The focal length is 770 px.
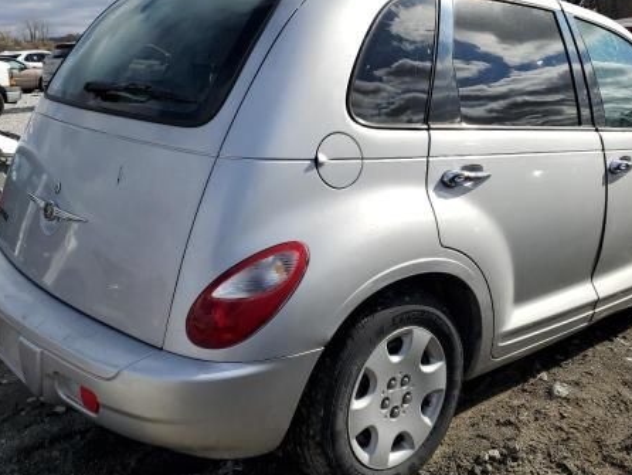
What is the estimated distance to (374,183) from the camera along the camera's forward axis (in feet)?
8.09

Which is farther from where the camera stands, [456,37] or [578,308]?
[578,308]

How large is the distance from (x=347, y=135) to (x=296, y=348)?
0.68 m

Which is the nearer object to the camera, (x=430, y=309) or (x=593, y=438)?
(x=430, y=309)

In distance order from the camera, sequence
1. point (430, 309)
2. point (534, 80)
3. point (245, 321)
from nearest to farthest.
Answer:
1. point (245, 321)
2. point (430, 309)
3. point (534, 80)

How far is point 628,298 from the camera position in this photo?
3.73m

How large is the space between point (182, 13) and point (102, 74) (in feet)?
1.26

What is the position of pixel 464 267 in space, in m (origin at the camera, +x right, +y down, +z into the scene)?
(0.52, 0.10, 2.72)

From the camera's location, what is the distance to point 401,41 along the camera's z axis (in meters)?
2.65

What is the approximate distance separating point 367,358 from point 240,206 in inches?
26.4

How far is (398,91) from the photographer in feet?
8.57

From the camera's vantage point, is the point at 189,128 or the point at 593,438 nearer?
the point at 189,128

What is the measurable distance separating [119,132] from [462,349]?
146 cm

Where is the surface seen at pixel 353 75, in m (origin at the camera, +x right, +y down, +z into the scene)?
(0.12, -0.52, 2.48)

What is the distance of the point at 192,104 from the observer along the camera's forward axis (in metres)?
2.44

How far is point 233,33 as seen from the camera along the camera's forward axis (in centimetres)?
252

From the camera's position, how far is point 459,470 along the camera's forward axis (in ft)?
9.70

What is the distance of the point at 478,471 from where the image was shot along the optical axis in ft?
9.64

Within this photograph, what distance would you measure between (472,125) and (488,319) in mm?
729

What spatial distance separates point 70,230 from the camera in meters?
2.58

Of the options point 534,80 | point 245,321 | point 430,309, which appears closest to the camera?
point 245,321

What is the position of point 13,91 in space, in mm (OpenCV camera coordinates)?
(-6186, -2987, 15976)

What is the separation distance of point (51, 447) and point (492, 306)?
1835 mm
